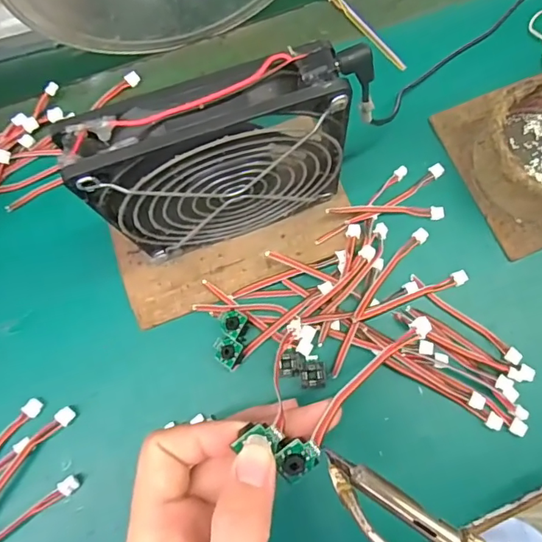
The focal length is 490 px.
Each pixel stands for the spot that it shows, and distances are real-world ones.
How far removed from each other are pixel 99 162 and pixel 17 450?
17.4cm

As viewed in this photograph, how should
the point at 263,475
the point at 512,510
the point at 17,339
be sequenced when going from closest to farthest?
the point at 263,475 < the point at 512,510 < the point at 17,339

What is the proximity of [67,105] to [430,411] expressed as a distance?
301mm

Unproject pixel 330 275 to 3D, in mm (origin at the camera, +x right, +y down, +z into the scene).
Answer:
(36, 3, 288)

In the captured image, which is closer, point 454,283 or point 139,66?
point 454,283

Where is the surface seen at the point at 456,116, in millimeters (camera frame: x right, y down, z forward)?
(126, -105, 314)

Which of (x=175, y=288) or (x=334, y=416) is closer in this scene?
(x=334, y=416)

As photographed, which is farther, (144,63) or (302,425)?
(144,63)

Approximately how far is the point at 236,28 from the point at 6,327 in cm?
24.9

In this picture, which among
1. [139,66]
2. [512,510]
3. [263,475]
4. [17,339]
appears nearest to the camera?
[263,475]

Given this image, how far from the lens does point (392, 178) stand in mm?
302

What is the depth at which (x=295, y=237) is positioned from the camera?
0.990 ft

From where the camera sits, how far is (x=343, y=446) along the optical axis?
0.897ft

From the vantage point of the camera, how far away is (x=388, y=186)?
302 millimetres

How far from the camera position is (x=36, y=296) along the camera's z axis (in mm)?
310

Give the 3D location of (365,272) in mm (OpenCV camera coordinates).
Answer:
(56, 1, 286)

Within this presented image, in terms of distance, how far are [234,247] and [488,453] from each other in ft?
0.613

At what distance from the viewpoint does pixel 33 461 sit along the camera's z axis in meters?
0.286

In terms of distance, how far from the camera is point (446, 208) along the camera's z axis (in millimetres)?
298

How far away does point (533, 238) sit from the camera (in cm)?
29.0

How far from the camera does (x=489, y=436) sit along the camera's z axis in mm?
267

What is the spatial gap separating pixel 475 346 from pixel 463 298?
29 mm

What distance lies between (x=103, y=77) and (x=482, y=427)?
0.331 metres
